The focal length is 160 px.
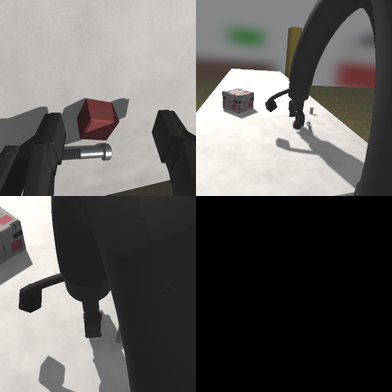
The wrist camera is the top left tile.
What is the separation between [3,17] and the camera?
2.87 inches

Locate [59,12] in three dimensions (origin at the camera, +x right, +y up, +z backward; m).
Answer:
(-0.018, 0.040, -0.076)

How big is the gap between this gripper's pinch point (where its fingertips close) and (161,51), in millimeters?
58

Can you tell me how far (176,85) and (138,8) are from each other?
0.233 ft

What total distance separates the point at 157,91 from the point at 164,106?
23 millimetres

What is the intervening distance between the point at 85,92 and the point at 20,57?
0.04m

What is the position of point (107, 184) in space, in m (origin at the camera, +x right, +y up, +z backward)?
(0.014, -0.129, -0.241)

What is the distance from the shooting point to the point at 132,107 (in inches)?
5.25

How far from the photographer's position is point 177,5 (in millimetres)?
85

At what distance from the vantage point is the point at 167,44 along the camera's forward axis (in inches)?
3.94

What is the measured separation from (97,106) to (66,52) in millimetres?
42

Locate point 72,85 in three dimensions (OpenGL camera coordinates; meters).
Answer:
(-0.017, 0.008, -0.106)

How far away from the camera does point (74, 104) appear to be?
0.12 metres

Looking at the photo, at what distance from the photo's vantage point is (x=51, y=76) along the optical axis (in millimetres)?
98

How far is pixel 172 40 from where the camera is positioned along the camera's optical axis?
0.10 metres

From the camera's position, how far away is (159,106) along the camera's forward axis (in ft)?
0.46

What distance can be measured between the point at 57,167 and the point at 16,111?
3.60 inches

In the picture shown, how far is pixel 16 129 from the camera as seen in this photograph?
4.82 inches
